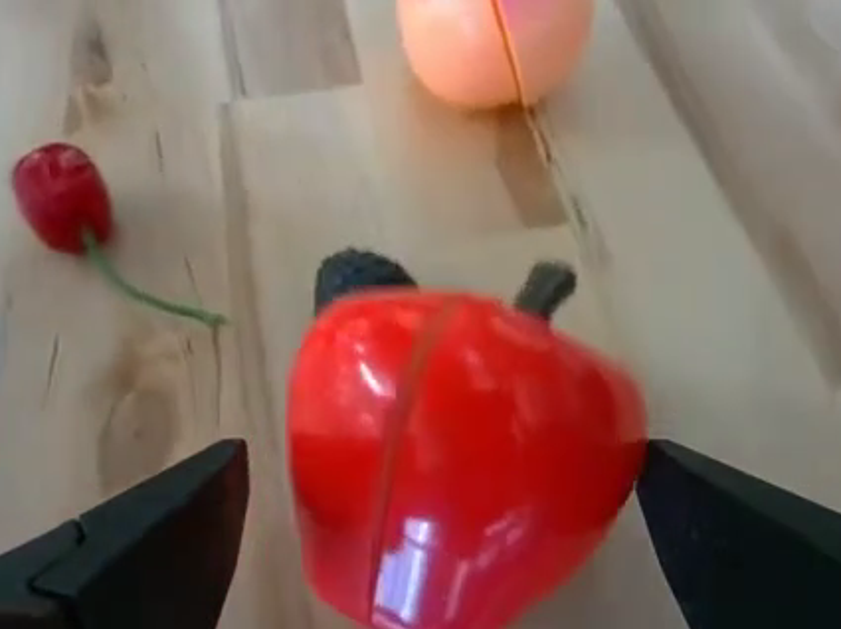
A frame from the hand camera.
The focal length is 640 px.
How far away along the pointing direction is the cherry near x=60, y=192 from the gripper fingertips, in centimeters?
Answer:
Around 5.7 cm.
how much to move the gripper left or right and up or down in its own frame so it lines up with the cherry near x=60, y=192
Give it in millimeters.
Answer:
Left 90 mm, up 42 mm.
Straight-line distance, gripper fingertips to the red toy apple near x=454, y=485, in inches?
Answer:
Around 1.1 in.
